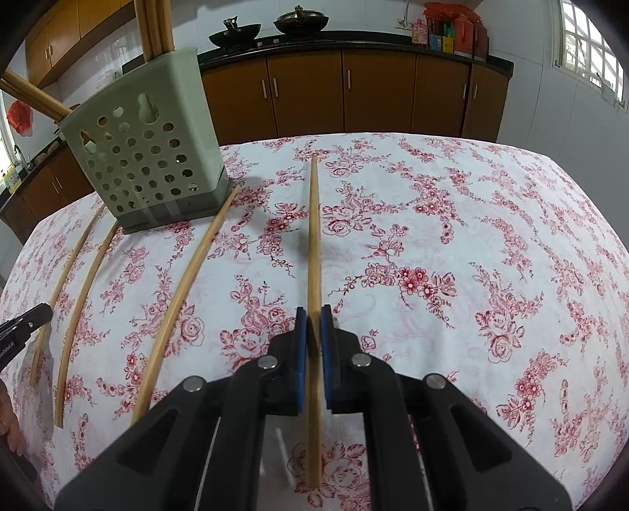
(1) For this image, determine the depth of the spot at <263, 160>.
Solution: ~0.255 meters
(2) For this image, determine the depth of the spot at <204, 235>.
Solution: ~0.183 meters
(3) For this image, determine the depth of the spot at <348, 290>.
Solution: ~0.143 meters
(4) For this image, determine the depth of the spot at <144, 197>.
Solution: ~0.174 meters
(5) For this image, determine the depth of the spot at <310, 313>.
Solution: ~0.131 meters
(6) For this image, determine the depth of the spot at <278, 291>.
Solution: ~0.145 meters
